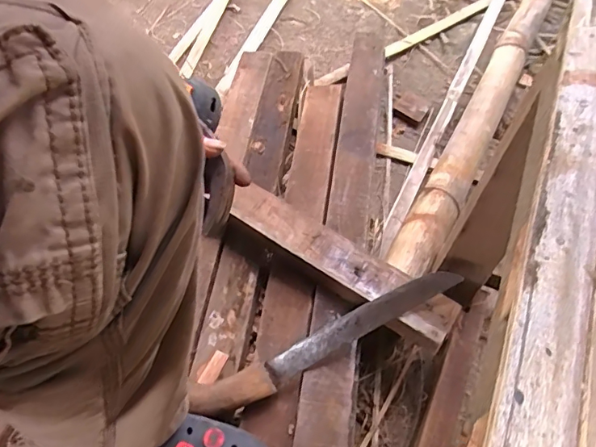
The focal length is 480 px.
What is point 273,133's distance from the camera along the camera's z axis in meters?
0.786

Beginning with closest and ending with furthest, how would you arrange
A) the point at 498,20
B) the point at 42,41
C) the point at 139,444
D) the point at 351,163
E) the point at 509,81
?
the point at 42,41, the point at 139,444, the point at 351,163, the point at 509,81, the point at 498,20

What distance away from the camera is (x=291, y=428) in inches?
21.01

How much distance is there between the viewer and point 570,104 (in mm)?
258

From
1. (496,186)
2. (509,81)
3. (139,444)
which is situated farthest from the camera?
(509,81)

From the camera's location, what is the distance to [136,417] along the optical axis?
41.0cm

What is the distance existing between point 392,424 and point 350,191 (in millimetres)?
311

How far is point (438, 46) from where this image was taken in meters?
1.042

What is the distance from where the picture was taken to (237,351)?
59.1 centimetres

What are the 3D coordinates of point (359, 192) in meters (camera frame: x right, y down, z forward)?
(0.088, -0.044, 0.684)

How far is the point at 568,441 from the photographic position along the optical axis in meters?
0.164

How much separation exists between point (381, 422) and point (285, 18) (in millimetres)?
888

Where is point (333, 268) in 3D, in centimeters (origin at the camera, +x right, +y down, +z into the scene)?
(4.2, 5.4, 57.8)

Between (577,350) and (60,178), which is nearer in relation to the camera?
(60,178)

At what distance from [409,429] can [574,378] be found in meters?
0.452

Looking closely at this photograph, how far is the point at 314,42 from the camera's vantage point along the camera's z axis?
1.044 meters

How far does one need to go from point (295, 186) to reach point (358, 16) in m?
0.590

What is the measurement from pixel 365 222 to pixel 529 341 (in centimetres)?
48.1

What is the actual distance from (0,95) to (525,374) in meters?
0.192

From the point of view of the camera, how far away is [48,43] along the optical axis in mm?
136

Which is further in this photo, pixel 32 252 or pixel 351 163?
pixel 351 163

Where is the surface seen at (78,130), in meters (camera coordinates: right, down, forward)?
(-0.066, -0.028, 0.144)

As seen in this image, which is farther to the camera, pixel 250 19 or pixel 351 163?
pixel 250 19
